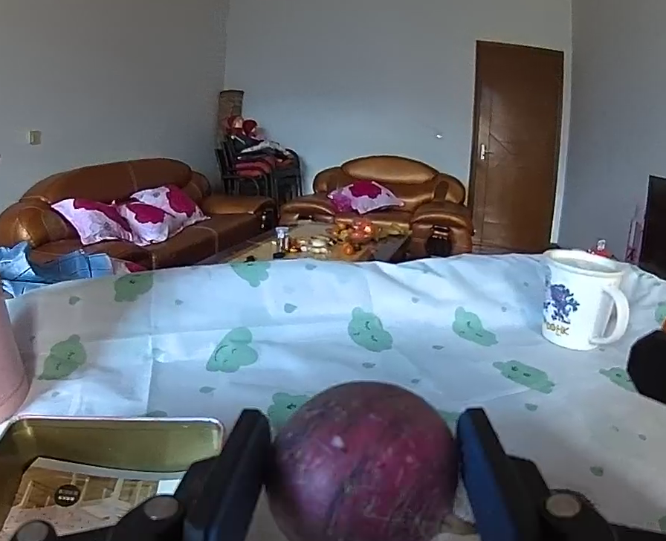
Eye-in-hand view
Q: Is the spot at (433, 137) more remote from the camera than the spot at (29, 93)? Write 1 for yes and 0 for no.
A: 1
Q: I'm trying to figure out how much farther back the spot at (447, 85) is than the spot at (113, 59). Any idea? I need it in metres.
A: 1.13
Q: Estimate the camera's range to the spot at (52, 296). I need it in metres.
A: 0.43
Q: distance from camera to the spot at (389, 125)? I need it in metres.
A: 4.27
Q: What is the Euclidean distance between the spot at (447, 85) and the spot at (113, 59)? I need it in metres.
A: 3.00
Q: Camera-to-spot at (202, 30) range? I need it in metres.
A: 3.99
